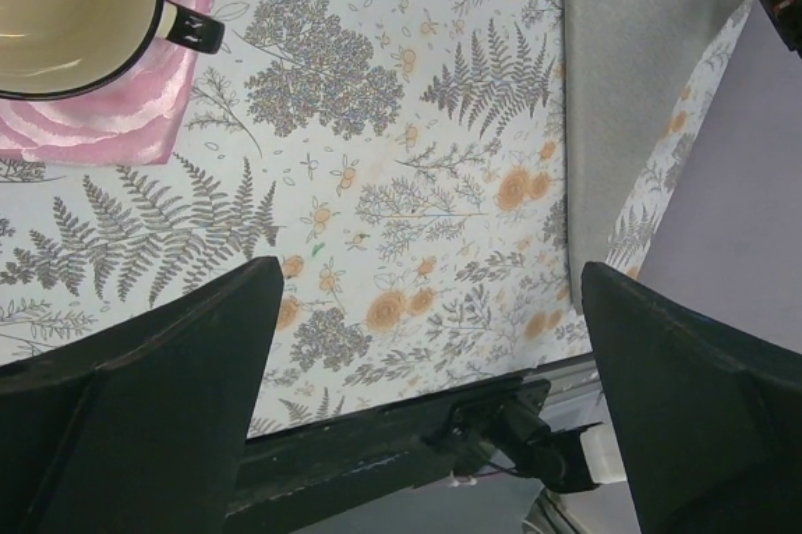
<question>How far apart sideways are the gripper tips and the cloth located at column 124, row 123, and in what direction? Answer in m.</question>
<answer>Left: 0.158 m</answer>
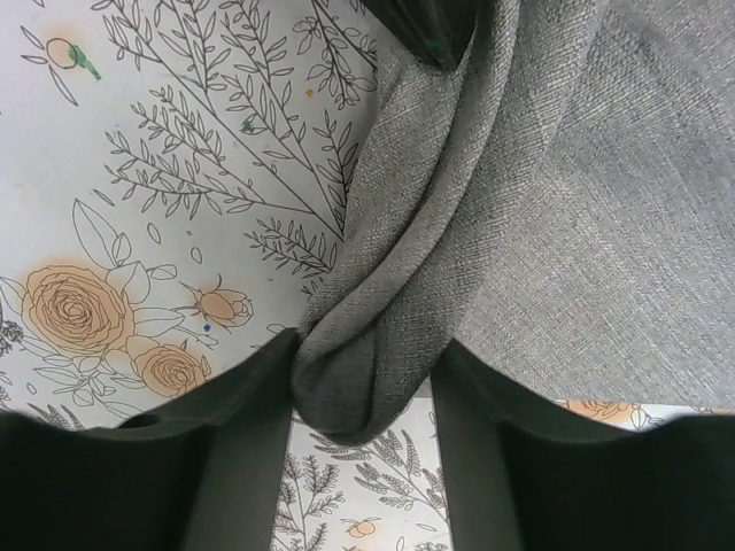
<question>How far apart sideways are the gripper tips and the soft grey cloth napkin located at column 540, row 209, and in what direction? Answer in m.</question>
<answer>Right: 0.057 m</answer>
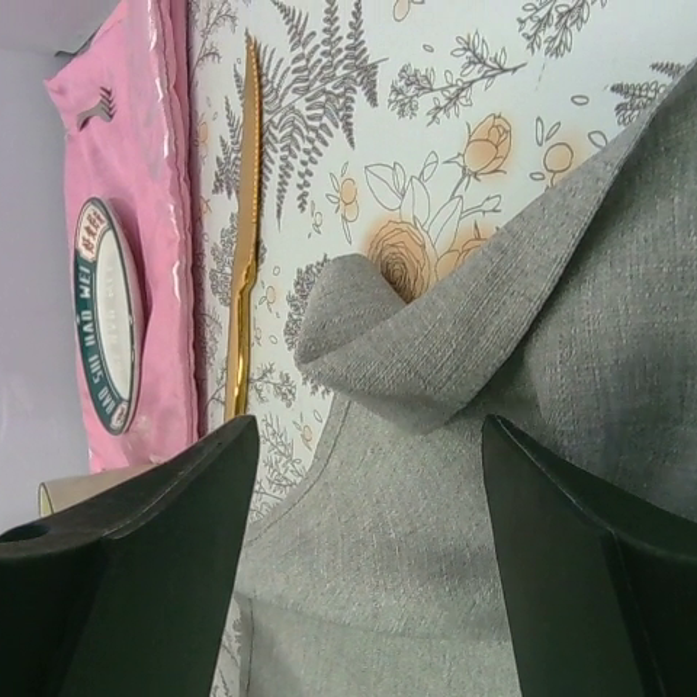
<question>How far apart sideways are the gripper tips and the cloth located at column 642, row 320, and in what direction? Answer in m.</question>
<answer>Right: 0.063 m</answer>
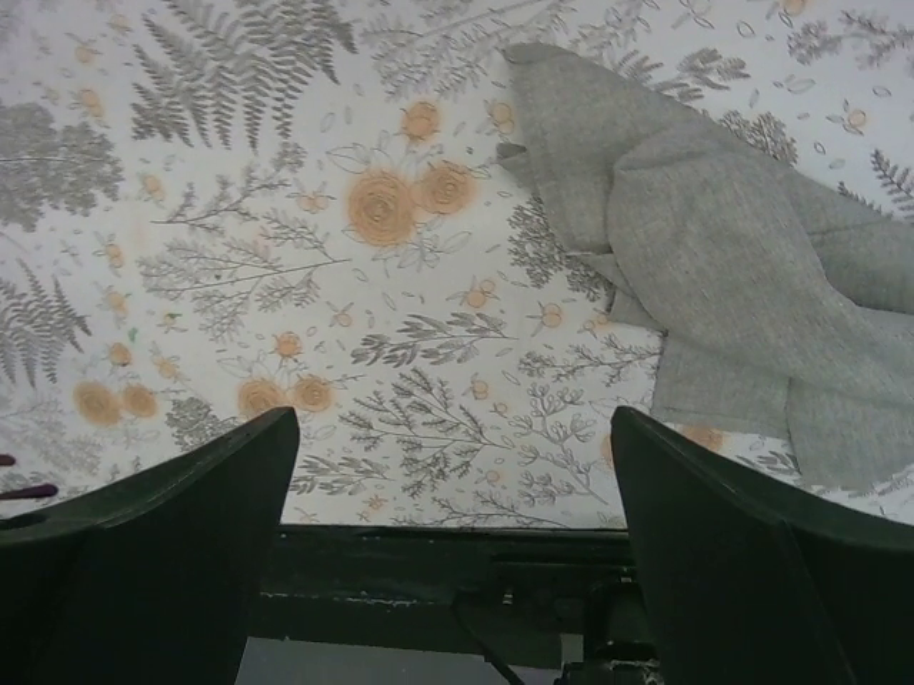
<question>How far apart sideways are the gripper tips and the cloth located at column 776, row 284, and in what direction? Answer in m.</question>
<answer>Right: 0.150 m</answer>
